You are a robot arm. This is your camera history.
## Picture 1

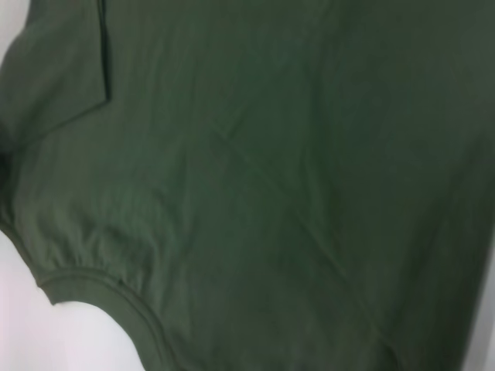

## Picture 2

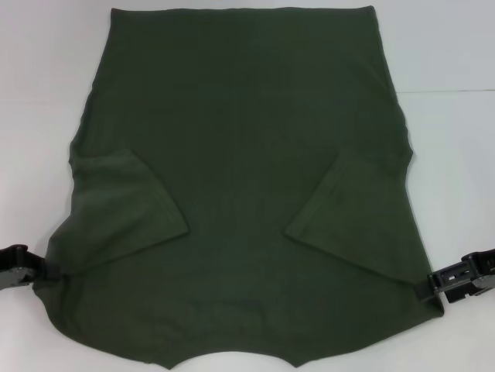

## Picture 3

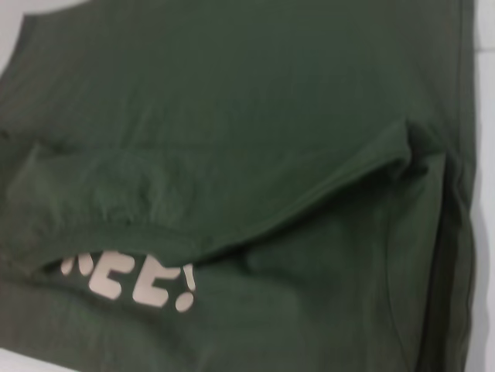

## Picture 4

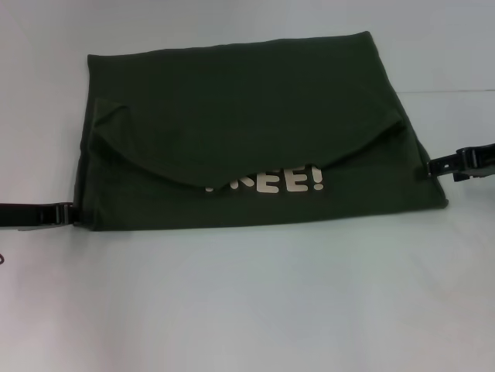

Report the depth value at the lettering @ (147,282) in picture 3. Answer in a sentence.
The scene depth at the lettering @ (147,282) in picture 3 is 32.6 centimeters.
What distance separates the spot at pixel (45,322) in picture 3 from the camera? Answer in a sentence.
Along the camera's viewing axis, the spot at pixel (45,322) in picture 3 is 34.7 centimeters out.
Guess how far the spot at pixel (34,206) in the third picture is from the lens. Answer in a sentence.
In camera coordinates, the spot at pixel (34,206) in the third picture has a depth of 41.6 centimeters.
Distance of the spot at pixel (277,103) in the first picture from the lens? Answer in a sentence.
Measured from the camera, the spot at pixel (277,103) in the first picture is 27.4 centimeters away.
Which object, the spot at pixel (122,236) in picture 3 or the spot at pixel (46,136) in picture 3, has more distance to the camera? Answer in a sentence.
When the spot at pixel (122,236) in picture 3 and the spot at pixel (46,136) in picture 3 are compared by camera distance, the farther is the spot at pixel (46,136) in picture 3.
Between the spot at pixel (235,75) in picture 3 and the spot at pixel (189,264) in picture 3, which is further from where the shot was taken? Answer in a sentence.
Comparing how far the spot at pixel (189,264) in picture 3 and the spot at pixel (235,75) in picture 3 are from the camera, the farther is the spot at pixel (235,75) in picture 3.
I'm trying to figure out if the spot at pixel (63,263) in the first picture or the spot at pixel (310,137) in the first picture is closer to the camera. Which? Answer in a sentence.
Of the spot at pixel (310,137) in the first picture and the spot at pixel (63,263) in the first picture, the one nearer the lens is the spot at pixel (310,137) in the first picture.
